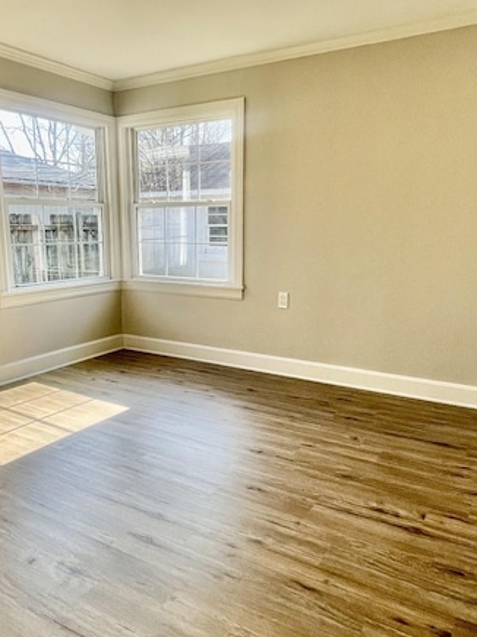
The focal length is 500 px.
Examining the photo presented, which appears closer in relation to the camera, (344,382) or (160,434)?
(160,434)

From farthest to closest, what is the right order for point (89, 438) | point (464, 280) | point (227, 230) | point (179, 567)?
point (227, 230) > point (464, 280) > point (89, 438) > point (179, 567)

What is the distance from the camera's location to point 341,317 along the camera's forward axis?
12.5ft

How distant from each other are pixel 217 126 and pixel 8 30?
1.68 metres

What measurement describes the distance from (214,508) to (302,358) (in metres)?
2.01

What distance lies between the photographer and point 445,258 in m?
3.40

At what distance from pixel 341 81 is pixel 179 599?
11.0 ft

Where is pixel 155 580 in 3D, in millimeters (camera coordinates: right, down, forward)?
(-300, 924, 1736)

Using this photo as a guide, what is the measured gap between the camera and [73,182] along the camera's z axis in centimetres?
427

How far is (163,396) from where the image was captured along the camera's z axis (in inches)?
141

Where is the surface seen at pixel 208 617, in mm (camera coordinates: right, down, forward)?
(-104, 954, 1588)

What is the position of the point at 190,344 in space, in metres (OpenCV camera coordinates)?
(-0.46, 0.25, 4.57)

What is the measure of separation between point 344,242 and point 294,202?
495 millimetres

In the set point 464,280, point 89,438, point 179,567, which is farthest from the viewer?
point 464,280

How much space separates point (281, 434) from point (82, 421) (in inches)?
49.3

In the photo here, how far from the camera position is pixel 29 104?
3736 millimetres

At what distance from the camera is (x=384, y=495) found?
2.36 m

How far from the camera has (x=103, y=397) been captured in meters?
3.53

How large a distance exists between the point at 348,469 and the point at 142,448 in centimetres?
110

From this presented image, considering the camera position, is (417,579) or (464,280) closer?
(417,579)

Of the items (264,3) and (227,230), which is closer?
(264,3)

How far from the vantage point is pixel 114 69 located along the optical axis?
413 centimetres

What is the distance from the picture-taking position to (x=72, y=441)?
2.79m
